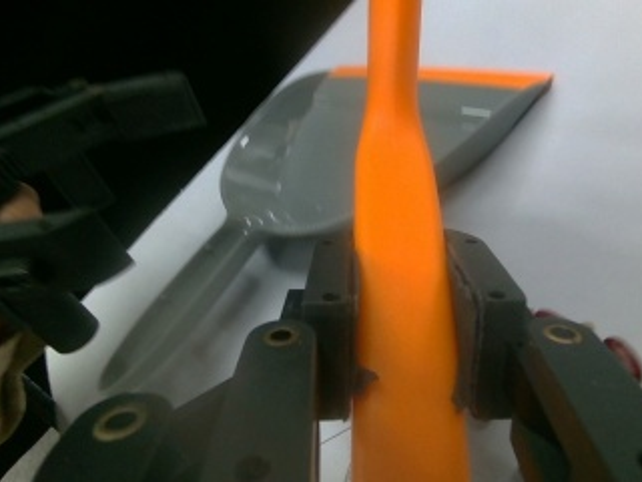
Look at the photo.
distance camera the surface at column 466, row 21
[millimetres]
283 mm
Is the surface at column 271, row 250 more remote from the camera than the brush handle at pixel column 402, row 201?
yes
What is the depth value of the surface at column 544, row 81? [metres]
0.205 m
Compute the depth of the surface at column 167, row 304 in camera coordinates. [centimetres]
22.5 cm
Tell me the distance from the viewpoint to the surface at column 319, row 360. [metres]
0.076 m
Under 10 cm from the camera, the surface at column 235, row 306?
no
